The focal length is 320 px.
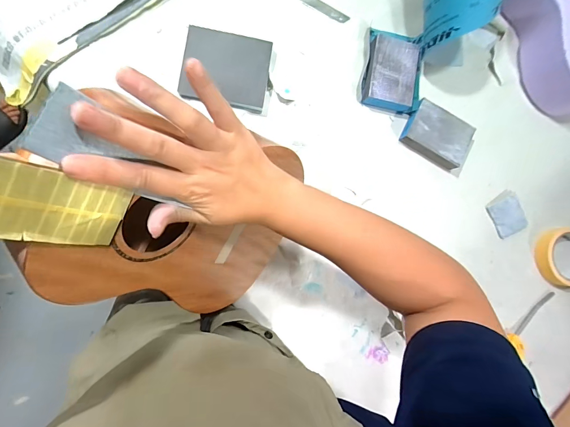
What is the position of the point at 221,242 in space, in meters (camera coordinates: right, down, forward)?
(-0.065, 0.029, 0.329)

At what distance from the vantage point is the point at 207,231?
304 millimetres

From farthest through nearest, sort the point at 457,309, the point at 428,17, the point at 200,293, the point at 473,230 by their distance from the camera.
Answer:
1. the point at 473,230
2. the point at 428,17
3. the point at 200,293
4. the point at 457,309

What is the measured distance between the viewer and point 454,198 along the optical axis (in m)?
0.519

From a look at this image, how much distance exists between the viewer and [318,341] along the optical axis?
464 millimetres

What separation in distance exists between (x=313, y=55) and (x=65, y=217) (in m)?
0.428

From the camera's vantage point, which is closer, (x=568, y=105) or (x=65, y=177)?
(x=65, y=177)

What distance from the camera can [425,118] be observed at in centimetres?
48.5

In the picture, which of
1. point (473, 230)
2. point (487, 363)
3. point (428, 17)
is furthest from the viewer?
point (473, 230)

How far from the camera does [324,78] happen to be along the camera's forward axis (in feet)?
1.623

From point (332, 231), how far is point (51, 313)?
1273 mm

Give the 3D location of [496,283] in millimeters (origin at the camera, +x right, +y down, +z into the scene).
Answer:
(338, 113, 513)

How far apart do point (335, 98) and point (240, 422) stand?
0.437 meters

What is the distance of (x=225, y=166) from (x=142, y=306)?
0.450 m

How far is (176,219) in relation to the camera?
0.798 ft

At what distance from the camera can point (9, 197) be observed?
0.170 m

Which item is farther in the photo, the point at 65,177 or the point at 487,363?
the point at 487,363

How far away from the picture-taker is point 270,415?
18.7 cm

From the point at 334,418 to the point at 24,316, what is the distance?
4.304ft

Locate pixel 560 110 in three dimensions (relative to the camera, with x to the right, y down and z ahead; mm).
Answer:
(468, -175, 545)

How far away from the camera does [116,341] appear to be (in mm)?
497

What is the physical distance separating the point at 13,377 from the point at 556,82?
1.642m

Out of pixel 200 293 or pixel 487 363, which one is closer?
pixel 487 363
